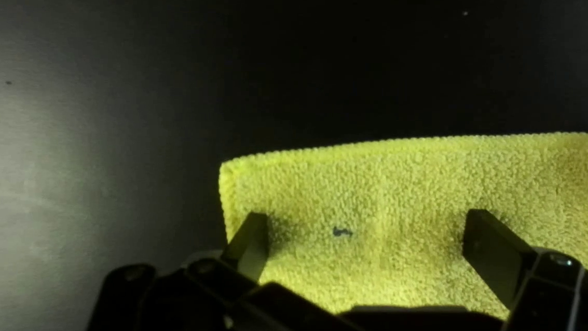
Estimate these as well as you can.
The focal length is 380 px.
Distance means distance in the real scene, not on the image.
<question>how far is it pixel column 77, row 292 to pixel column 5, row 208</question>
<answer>Just about 4.4 cm.</answer>
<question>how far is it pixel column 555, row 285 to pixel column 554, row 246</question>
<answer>Just about 7.8 cm.</answer>
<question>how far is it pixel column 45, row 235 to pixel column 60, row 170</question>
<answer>Just about 2.8 cm.</answer>
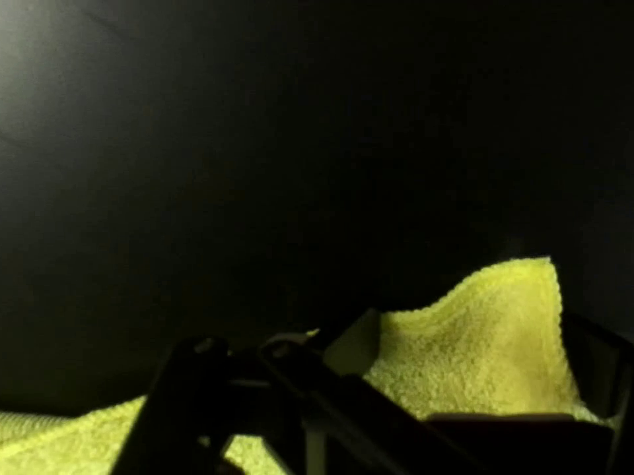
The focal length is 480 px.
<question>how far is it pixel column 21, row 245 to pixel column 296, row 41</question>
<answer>Just about 10.6 cm.</answer>
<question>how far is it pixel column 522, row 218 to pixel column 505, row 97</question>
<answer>Just about 3.8 cm.</answer>
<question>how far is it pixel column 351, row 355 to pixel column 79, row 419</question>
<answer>Just about 9.8 cm.</answer>
